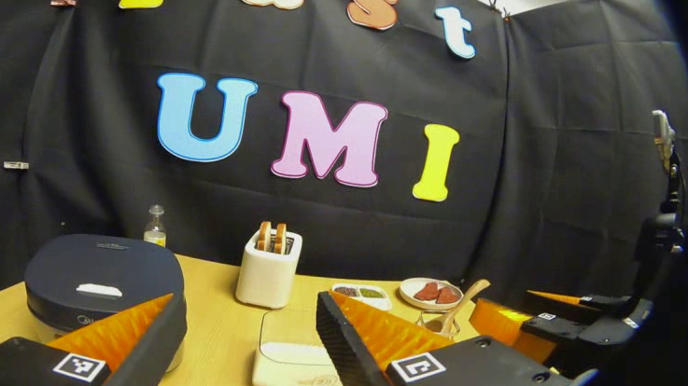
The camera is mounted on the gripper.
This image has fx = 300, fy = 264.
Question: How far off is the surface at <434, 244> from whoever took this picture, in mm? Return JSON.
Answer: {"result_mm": 1069}

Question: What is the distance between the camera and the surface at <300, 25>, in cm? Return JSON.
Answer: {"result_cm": 86.1}

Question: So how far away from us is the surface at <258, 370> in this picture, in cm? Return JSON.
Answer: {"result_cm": 39.2}

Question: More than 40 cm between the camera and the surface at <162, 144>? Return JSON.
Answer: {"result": true}

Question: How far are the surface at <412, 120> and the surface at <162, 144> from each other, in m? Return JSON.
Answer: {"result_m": 0.839}

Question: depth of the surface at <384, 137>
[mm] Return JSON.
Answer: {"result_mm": 973}

